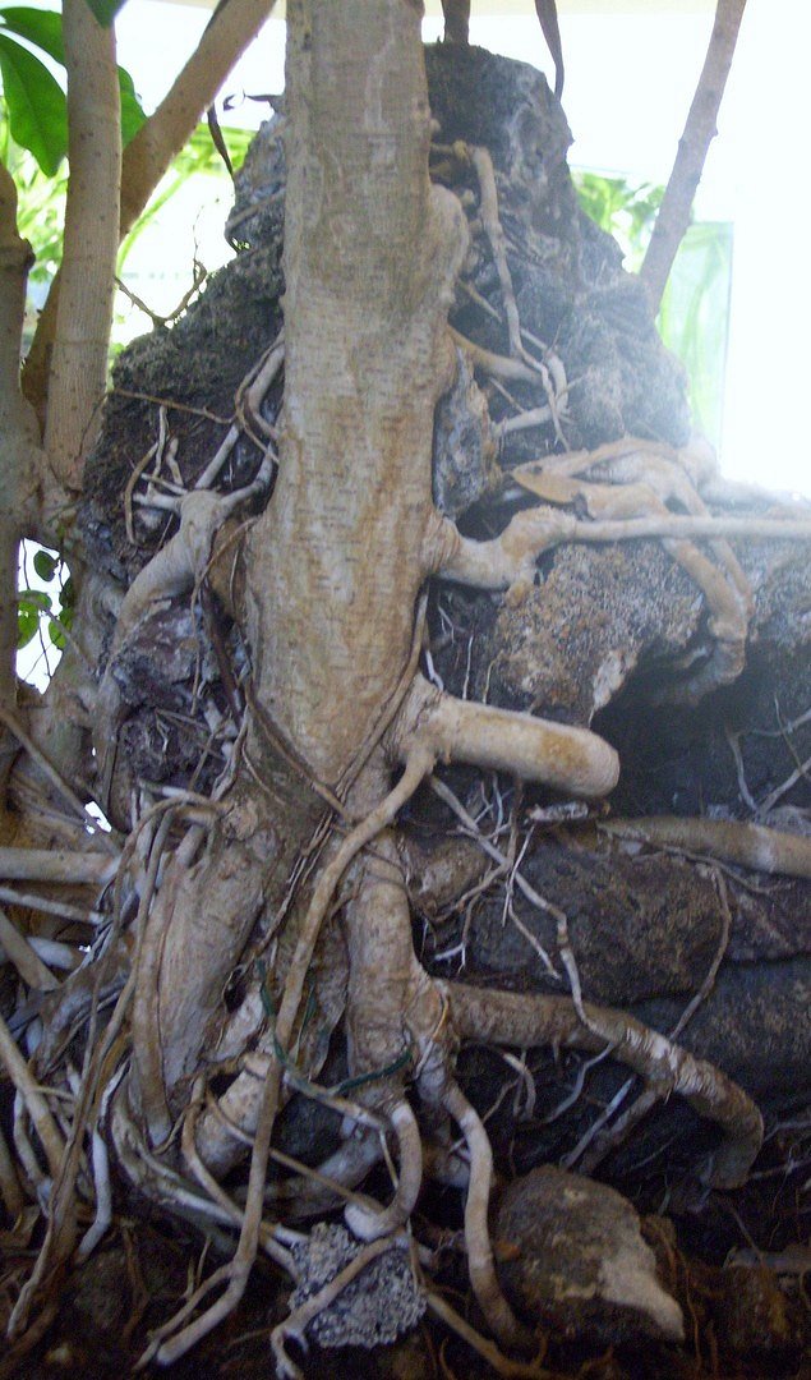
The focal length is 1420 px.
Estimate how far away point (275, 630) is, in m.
0.577
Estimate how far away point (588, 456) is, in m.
0.632
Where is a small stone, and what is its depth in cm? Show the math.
Location: (580, 1260)
Edge pixels: (506, 1190), (678, 1341)
Apparent size = √((678 - 506)² + (1341 - 1190)²) = 229 px
Physical size ≈ 8.6 cm
Distance from the camera = focal length × physical size / apparent size = 1420 × 8.6 / 229 = 53.3 cm
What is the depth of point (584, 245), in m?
0.691
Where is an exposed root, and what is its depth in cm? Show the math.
Location: (629, 1052)
Edge pixels: (445, 983), (761, 1128)
Apparent size = √((761 - 445)² + (1128 - 983)²) = 348 px
Physical size ≈ 14.8 cm
Distance from the camera = focal length × physical size / apparent size = 1420 × 14.8 / 348 = 60.4 cm
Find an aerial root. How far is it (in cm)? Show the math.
Location: (271, 1088)
Edge pixels: (166, 1364), (419, 745)
Apparent size = √((419 - 166)² + (1364 - 745)²) = 669 px
Physical size ≈ 25.8 cm
Distance from the camera = focal length × physical size / apparent size = 1420 × 25.8 / 669 = 54.8 cm
